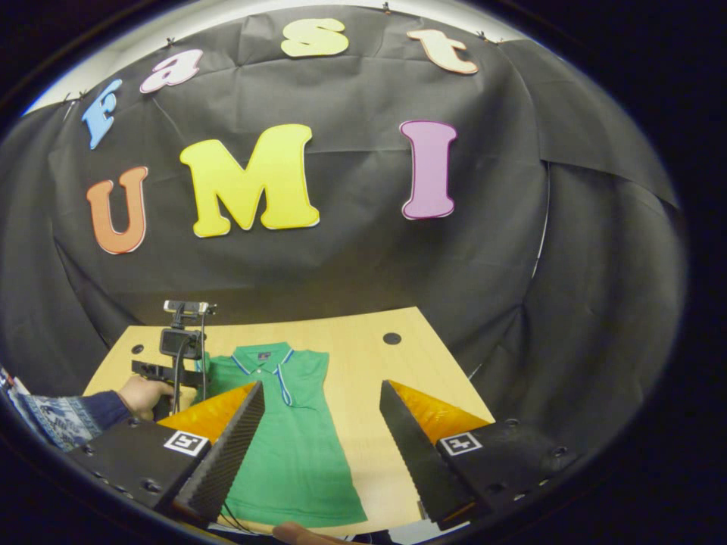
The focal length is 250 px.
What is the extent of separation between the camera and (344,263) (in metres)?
0.683

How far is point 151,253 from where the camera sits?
1.720ft

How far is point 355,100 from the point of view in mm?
474

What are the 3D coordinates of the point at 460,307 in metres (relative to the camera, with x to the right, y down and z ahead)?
(0.341, 0.133, 0.783)

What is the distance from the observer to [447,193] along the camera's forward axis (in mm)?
612

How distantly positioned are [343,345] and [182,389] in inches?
19.20

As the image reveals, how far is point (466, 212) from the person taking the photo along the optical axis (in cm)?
64.4

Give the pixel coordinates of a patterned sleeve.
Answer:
(64, 419)

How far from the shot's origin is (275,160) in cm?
51.1

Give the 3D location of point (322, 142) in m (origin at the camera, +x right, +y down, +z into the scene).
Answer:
(-0.087, -0.367, 0.514)

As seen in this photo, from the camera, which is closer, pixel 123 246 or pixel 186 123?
pixel 186 123

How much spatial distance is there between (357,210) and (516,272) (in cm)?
57.3

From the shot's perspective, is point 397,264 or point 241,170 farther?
point 397,264

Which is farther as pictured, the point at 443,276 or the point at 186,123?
the point at 443,276

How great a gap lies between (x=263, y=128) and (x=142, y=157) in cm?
38.9

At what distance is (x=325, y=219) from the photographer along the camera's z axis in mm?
610

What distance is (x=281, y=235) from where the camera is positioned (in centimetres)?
60.8

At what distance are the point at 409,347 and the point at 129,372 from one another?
0.889 m

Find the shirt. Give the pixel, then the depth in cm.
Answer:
(291, 446), 34.6 cm
